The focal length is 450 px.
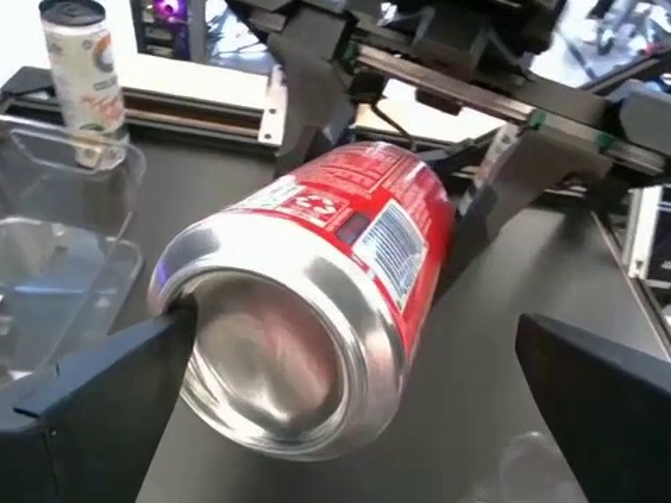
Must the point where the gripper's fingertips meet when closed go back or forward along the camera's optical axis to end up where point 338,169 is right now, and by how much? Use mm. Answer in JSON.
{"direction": "forward", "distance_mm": 19}

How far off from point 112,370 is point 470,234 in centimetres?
14.4

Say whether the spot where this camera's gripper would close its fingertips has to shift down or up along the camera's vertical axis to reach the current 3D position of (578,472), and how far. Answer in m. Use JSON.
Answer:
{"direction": "down", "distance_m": 0.023}

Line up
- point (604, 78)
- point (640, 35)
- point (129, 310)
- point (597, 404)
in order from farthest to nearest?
point (640, 35) > point (604, 78) > point (129, 310) > point (597, 404)

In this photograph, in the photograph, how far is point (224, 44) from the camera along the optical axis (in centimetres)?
240.0

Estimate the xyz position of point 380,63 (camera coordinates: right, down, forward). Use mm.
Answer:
(17, -72, 174)

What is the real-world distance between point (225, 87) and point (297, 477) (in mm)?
509

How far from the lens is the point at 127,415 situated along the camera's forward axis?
77 mm

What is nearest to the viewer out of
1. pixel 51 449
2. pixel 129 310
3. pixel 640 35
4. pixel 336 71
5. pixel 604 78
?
pixel 51 449

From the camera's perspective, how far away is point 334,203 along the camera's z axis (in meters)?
0.109

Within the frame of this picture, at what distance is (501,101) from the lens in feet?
0.570

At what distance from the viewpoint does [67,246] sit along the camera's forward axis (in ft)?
1.310

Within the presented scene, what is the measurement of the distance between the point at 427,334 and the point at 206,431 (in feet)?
0.692

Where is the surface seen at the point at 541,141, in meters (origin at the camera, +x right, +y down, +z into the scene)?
(0.073, -0.039, 0.165)

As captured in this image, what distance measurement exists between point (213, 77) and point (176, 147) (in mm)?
165

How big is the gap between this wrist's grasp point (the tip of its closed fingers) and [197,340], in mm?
41

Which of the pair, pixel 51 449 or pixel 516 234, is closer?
pixel 51 449

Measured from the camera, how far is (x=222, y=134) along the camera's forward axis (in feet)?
1.765

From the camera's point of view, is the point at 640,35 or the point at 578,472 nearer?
the point at 578,472

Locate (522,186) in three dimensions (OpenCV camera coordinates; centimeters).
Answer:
(7.0, -2.4, 17.4)

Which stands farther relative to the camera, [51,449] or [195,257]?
[195,257]

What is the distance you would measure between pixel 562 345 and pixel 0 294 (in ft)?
1.368

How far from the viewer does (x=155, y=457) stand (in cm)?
30.6

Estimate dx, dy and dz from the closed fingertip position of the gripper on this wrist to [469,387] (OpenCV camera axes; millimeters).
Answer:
(110, 97, 284)

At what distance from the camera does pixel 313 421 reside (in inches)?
4.37

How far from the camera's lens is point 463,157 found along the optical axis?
556 millimetres

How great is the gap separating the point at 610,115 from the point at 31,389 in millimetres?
190
